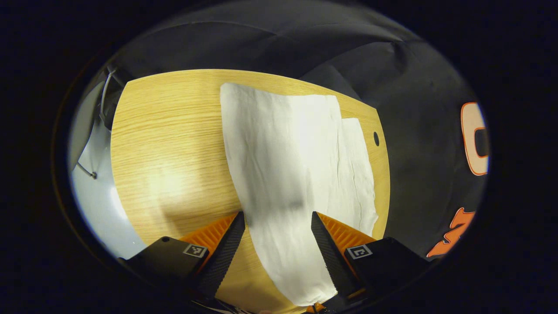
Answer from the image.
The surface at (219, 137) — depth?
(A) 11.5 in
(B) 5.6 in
(B)
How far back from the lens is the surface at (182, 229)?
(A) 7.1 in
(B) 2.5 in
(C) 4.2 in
(C)
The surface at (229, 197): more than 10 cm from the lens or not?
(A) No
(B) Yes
(B)
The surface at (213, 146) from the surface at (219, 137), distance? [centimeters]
1.4 cm
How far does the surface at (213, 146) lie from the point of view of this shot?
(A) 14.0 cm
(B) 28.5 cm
(A)
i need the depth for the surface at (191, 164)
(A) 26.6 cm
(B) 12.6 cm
(B)
